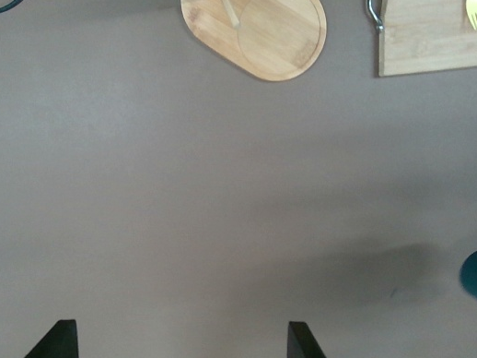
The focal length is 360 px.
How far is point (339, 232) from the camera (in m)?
0.591
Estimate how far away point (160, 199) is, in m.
0.584
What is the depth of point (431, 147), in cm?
55.6
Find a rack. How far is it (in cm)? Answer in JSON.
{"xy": [261, 26], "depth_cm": 51.2}
